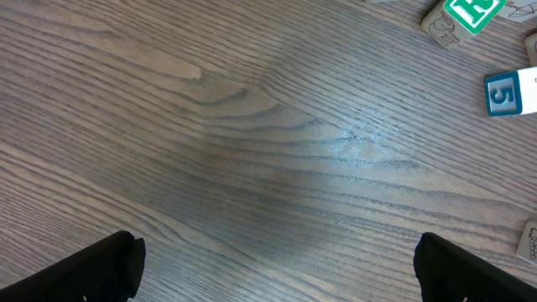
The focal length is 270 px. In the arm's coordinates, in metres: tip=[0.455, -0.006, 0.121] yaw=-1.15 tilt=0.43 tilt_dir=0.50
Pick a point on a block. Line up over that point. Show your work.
Block: pixel (512, 86)
Going straight down, the gripper lands at: (273, 189)
Offset right in the picture ~ 0.162 m
Offset up in the picture ~ 0.078 m
Picture right, in the arm's axes = (cos(yaw), sin(yaw)) = (cos(-1.15), sin(-1.15)) = (0.408, -0.913)
Picture up, in the arm's axes = (-sin(yaw), cos(yaw)) = (0.913, 0.408)
Move = offset right * picture right + offset up * picture up = 0.162 * (0.408, -0.913) + 0.078 * (0.913, 0.408) = (0.137, -0.116) m
Target = tip + move = (0.455, -0.006) + (0.137, -0.116) = (0.592, -0.122) m
Distance to move = sqrt(0.137**2 + (-0.116)**2) = 0.180 m
Lined up before moving (within 0.02 m)? 0.180 >= 0.02, so no
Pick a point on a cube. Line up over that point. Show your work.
Cube: pixel (524, 246)
Going straight down, the gripper lands at: (273, 189)
Offset right in the picture ~ 0.194 m
Offset up in the picture ~ -0.040 m
Picture right, in the arm's axes = (cos(yaw), sin(yaw)) = (cos(-1.15), sin(-1.15)) = (0.408, -0.913)
Picture up, in the arm's axes = (-sin(yaw), cos(yaw)) = (0.913, 0.408)
Move = offset right * picture right + offset up * picture up = 0.194 * (0.408, -0.913) + (-0.040) * (0.913, 0.408) = (0.043, -0.193) m
Target = tip + move = (0.455, -0.006) + (0.043, -0.193) = (0.498, -0.199) m
Distance to move = sqrt(0.043**2 + (-0.193)**2) = 0.198 m
Lined up before moving (within 0.02 m)? 0.198 >= 0.02, so no
